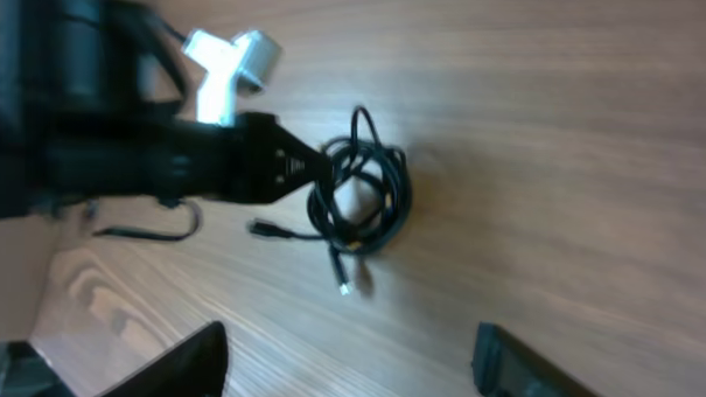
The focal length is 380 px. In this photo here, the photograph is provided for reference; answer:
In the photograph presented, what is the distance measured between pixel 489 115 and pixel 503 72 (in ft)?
0.142

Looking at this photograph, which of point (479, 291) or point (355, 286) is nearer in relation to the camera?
point (479, 291)

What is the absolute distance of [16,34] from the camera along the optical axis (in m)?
0.181

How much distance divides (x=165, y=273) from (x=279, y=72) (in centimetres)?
35.3

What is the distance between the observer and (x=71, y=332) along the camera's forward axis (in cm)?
70.7

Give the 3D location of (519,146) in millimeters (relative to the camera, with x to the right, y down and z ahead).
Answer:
(153, -48, 345)

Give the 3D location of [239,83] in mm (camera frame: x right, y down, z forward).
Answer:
(-84, -86, 283)

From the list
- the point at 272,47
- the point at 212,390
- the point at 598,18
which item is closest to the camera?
the point at 212,390

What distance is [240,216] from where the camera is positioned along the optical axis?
520 mm

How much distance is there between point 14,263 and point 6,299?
73 mm

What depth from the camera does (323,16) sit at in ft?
1.659

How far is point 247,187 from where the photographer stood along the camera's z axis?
26.2cm

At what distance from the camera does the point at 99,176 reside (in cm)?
22.3

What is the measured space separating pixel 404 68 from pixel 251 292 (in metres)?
0.332

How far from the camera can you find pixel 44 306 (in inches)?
30.79

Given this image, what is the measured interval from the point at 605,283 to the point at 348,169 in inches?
9.67

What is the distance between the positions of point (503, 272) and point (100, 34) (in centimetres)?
33.3

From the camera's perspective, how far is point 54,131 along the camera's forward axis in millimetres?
204

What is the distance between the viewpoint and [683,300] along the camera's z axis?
26.6 cm

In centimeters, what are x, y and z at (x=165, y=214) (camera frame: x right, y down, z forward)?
(-30.5, 2.6, 61.5)

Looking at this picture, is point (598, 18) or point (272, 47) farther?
point (598, 18)

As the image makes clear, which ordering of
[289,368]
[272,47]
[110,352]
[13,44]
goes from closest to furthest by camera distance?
[13,44] → [272,47] → [289,368] → [110,352]

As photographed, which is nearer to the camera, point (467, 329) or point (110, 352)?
point (467, 329)
